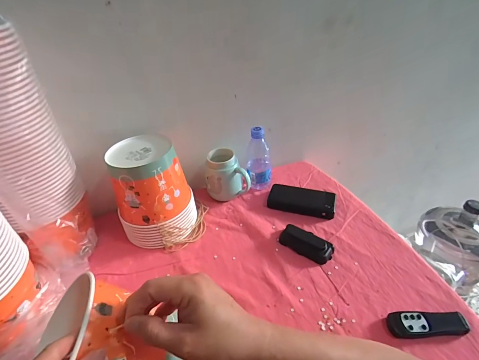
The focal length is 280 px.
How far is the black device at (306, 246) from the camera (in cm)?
58.7
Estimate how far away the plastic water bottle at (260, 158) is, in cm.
70.9
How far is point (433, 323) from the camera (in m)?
0.434
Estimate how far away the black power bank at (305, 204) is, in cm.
67.8
